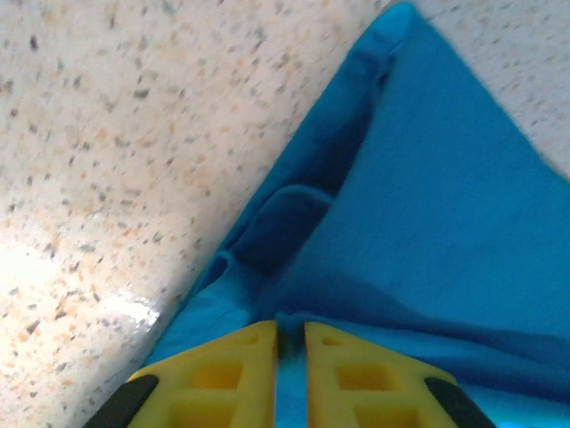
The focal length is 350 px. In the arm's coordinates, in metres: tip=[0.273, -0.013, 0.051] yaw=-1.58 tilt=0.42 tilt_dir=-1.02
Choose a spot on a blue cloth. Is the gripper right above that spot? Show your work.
Blue cloth: at (406, 225)
Where the gripper would land: (289, 341)
Offset right in the image ~ 0.066 m
Offset up in the image ~ 0.016 m
Image right, in the arm's axes = (cos(yaw), sin(yaw)) = (cos(-1.58), sin(-1.58)) = (-0.009, -1.000)
Image up, in the arm's axes = (-sin(yaw), cos(yaw)) = (1.000, -0.009)
Move = offset right * image right + offset up * image up = 0.066 * (-0.009, -1.000) + 0.016 * (1.000, -0.009) = (0.015, -0.066) m
Target = tip + move = (0.273, -0.013) + (0.015, -0.066) = (0.288, -0.079) m
Distance to move = sqrt(0.015**2 + (-0.066)**2) = 0.068 m
Lined up (within 0.02 m)? 0.068 >= 0.02, so no
